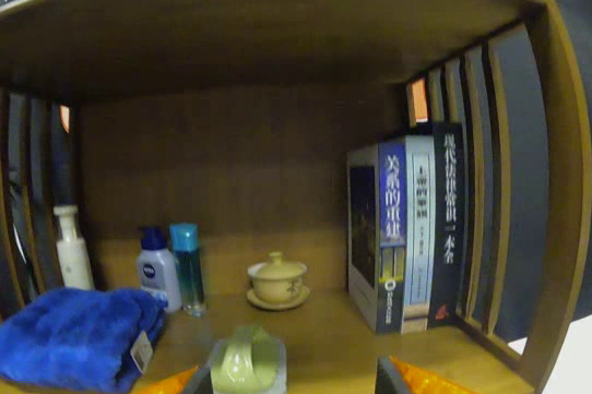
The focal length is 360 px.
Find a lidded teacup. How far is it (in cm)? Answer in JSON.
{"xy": [277, 278], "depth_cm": 49.4}
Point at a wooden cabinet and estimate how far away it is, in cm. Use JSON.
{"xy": [236, 27], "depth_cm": 30.6}
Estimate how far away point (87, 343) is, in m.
0.292
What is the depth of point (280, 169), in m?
0.570
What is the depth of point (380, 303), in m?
0.406
